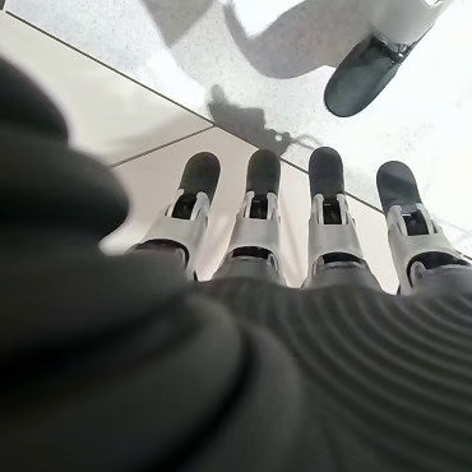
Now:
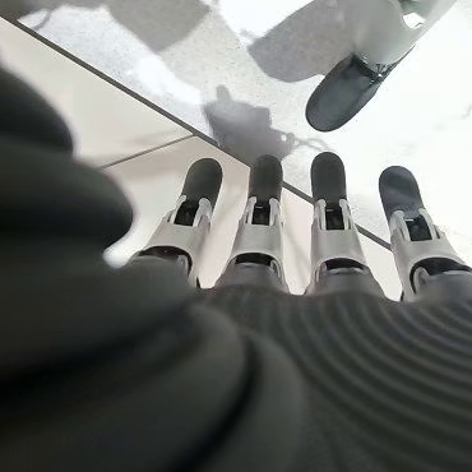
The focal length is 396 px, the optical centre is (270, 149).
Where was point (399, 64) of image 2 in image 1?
[419, 43]
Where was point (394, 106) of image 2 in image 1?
[415, 87]
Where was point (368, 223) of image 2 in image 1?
hidden
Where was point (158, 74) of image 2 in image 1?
[173, 67]
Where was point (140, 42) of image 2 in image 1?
[154, 34]
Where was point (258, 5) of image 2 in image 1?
out of view
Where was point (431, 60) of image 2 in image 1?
[451, 38]
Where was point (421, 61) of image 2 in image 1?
[440, 40]
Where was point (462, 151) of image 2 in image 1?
out of view
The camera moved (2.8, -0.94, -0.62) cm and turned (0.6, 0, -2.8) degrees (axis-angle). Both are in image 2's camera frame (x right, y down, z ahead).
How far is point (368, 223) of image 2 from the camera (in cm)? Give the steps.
In image 1: hidden, so can't triangulate
Depth by eye ≈ 55.1 cm
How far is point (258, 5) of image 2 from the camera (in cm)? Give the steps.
In image 1: out of view, so can't triangulate
Depth by eye ≈ 55.3 cm
